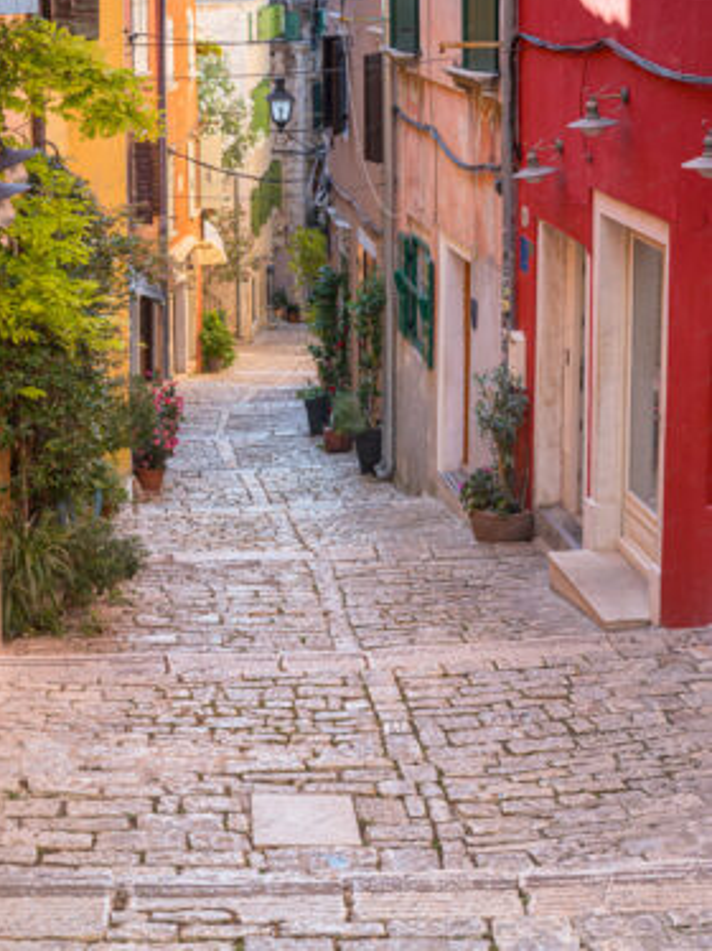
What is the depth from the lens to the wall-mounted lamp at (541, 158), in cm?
1043.8
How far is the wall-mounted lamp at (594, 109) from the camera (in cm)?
907.8
